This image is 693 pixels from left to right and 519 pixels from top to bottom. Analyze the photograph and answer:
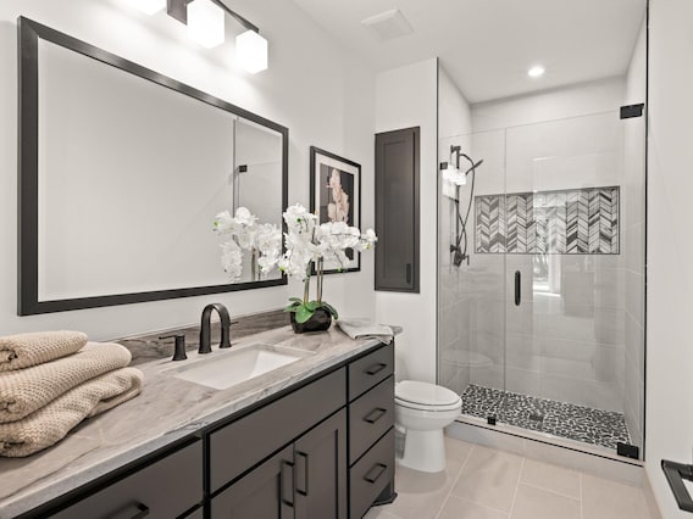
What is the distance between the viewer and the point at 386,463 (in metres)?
1.89

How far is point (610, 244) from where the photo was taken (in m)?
2.47

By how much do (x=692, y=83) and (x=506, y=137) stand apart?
1408 mm

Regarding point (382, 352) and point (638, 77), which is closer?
point (382, 352)

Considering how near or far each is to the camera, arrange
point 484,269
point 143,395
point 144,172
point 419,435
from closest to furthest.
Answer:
point 143,395 < point 144,172 < point 419,435 < point 484,269

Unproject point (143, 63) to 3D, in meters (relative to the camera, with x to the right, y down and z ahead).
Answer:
(-0.74, -0.72, 1.45)

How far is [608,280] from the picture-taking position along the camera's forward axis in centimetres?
251

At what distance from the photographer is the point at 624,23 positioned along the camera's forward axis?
2.28 m

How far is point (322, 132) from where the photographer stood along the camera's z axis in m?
2.39

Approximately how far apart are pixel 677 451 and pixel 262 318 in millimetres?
1854

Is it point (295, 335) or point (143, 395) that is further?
point (295, 335)

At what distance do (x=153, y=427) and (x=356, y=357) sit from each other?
90 cm

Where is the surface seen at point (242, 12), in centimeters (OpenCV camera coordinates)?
(-49, -116, 184)

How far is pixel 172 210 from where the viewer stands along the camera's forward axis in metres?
1.55

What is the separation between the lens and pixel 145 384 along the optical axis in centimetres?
119

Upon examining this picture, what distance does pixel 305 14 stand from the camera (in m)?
2.26

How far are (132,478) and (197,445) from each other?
16 cm

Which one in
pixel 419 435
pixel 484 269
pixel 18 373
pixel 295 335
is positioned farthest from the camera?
pixel 484 269

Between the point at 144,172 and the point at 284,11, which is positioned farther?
the point at 284,11

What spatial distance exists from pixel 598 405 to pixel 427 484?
140 cm

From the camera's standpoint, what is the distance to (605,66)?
2.77 m

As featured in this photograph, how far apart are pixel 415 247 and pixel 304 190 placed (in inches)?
38.9

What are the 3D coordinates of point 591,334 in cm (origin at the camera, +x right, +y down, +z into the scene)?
(169, 52, 261)
